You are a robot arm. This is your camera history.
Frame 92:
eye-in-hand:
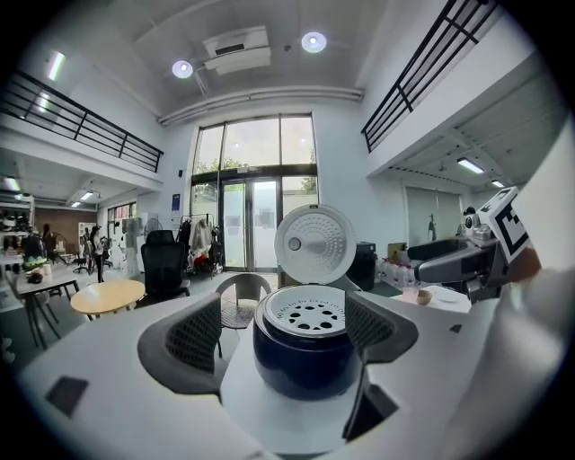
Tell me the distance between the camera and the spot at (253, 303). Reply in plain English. The camera is separated from the spot at (253, 303) by 1.43 meters.
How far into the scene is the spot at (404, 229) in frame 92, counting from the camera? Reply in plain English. The z-distance from the camera to the spot at (404, 229) in frame 92 is 3.34 meters.
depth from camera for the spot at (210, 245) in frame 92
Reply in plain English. In camera coordinates, the spot at (210, 245) in frame 92 has a depth of 3.50 meters.
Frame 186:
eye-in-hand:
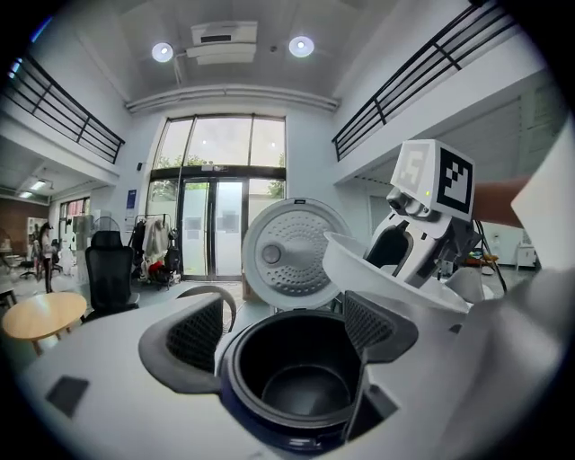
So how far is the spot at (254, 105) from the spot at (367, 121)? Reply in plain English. The vector from the spot at (254, 105) to the spot at (367, 121) has a length of 3.35 meters.
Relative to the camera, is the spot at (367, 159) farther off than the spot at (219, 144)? no
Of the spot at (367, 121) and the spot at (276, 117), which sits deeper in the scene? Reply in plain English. Checking the spot at (367, 121) against the spot at (276, 117), the farther from the camera turns out to be the spot at (276, 117).
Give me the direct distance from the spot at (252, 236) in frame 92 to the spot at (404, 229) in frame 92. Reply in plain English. In the real scene, the spot at (252, 236) in frame 92 and the spot at (404, 229) in frame 92 are separated by 4.49 meters, point to point.
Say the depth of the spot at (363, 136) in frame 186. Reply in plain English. The z-distance from the camera to the spot at (363, 136) in frame 186 is 2.72 meters.
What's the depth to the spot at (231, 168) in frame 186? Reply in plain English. The spot at (231, 168) in frame 186 lies at roughly 3.46 meters from the camera.
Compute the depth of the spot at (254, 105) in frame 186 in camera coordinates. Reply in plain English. The distance from the camera to the spot at (254, 105) in frame 186 is 3.41 meters.
